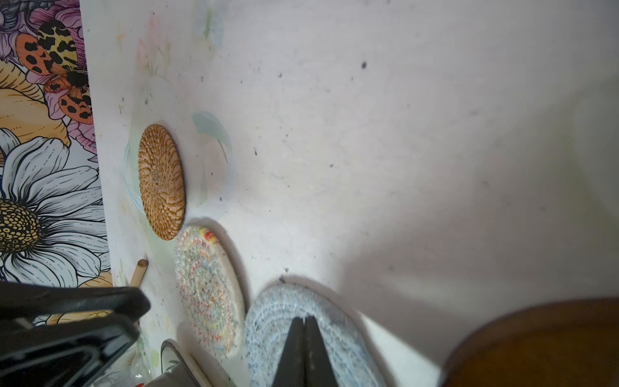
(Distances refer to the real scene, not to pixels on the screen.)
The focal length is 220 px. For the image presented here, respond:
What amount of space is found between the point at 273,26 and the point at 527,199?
121mm

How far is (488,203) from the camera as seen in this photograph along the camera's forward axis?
0.214 ft

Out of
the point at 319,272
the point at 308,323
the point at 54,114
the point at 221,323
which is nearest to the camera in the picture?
the point at 308,323

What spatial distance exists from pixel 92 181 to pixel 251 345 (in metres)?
0.541

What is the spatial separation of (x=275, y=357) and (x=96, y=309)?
9.6cm

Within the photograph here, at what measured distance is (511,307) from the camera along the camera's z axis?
65mm

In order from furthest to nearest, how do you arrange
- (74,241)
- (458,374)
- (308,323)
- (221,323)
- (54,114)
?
(74,241) → (54,114) → (221,323) → (308,323) → (458,374)

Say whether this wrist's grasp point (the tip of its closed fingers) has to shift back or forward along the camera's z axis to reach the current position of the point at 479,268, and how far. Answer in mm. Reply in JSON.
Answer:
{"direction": "back", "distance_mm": 26}

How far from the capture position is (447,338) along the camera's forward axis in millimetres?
76

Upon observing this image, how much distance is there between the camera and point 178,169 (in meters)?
0.187

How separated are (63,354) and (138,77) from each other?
24.4 cm

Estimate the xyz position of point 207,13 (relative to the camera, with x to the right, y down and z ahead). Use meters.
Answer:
(-0.061, -0.115, 0.139)

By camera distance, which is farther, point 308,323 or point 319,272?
point 319,272

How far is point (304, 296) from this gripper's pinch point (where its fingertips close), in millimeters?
16

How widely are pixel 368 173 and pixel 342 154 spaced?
14mm

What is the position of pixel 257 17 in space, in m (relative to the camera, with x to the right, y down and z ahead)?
(-0.024, -0.091, 0.113)

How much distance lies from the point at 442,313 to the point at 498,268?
0.076ft

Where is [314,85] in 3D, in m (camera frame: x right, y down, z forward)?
(0.005, -0.050, 0.097)

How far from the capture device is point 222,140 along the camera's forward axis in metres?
0.146

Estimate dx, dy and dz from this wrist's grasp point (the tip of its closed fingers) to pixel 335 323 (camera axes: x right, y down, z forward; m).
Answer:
(0.015, 0.000, 0.004)

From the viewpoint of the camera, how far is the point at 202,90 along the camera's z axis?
15.4 cm

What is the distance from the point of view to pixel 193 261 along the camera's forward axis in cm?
18.8

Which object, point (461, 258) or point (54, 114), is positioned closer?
point (461, 258)

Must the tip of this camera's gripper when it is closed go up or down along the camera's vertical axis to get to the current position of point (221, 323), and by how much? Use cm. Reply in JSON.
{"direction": "down", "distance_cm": 3.8}

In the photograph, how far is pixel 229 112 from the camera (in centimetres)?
13.7

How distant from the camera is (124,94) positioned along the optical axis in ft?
0.864

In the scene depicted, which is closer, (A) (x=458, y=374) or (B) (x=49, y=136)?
(A) (x=458, y=374)
